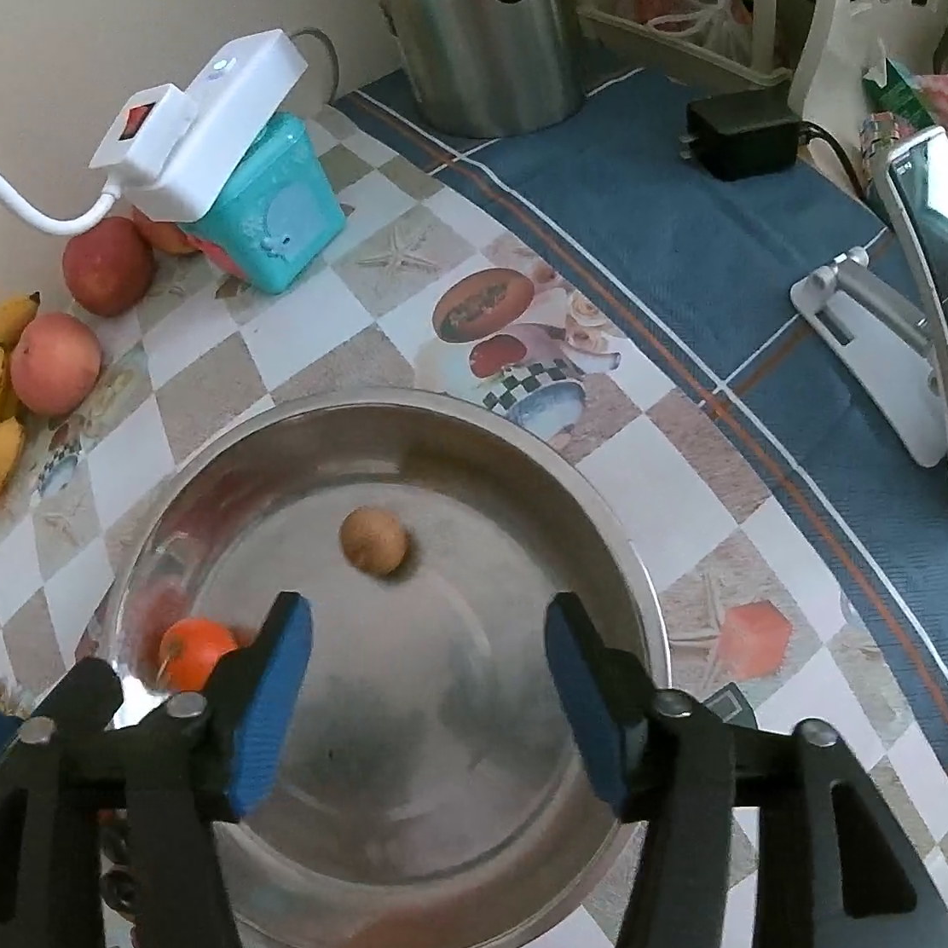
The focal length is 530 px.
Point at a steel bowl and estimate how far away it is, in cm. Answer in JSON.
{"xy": [433, 824], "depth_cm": 17.2}
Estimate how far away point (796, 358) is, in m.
0.195
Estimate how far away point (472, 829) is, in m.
0.167
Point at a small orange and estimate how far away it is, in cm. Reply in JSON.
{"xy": [192, 648], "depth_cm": 19.5}
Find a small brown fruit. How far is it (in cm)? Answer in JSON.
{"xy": [372, 532], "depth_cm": 20.4}
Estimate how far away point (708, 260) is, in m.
0.224
